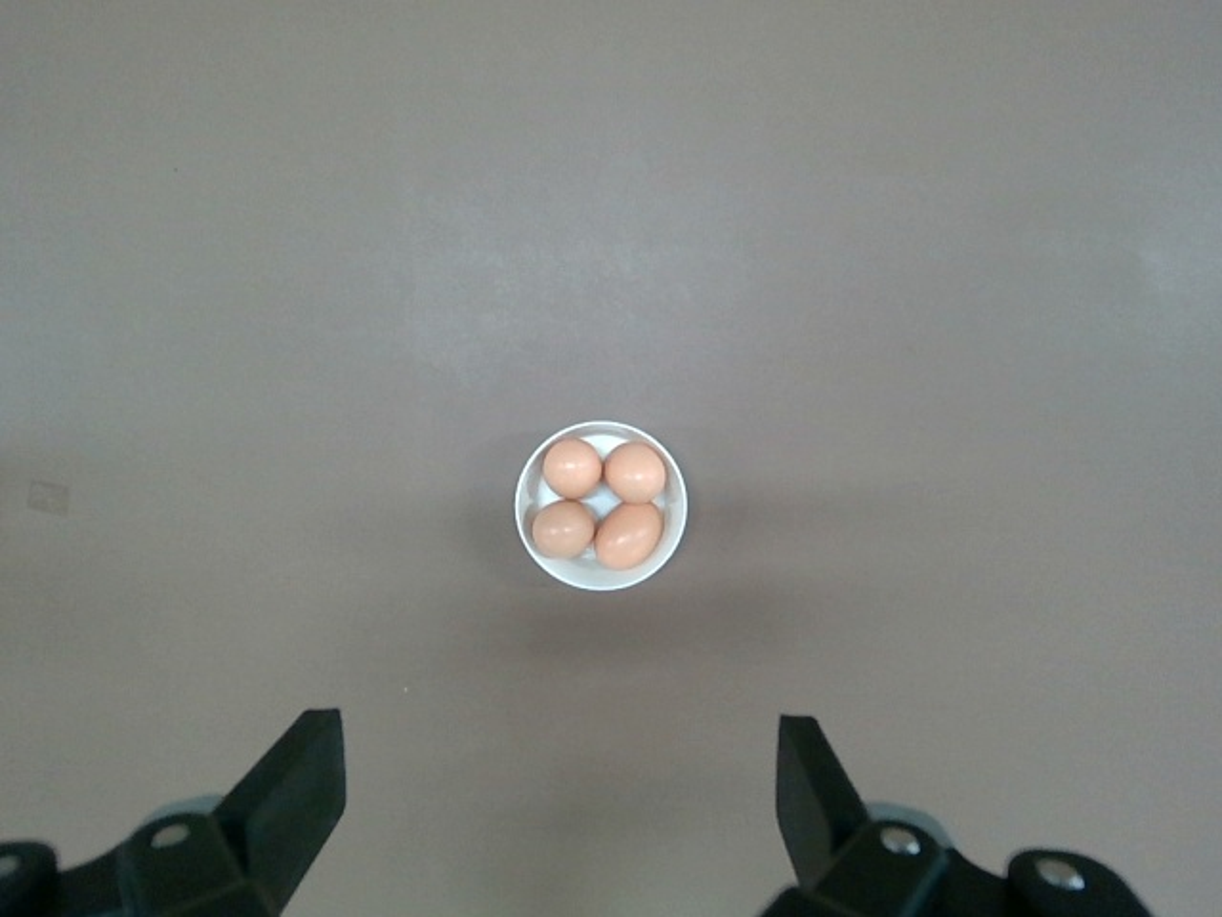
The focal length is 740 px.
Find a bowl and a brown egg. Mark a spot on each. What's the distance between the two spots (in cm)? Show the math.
Bowl: at (579, 572), depth ≈ 52.6 cm
Brown egg: at (631, 533), depth ≈ 51.5 cm
Difference in the image plane ≈ 4.6 cm
Depth difference = 52.6 - 51.5 = 1.1 cm
Total distance = √(difference in the image plane² + depth difference²) = √(4.6² + 1.1²) = 4.7 cm
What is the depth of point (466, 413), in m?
0.550
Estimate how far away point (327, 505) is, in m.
0.556
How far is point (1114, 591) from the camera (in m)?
0.577
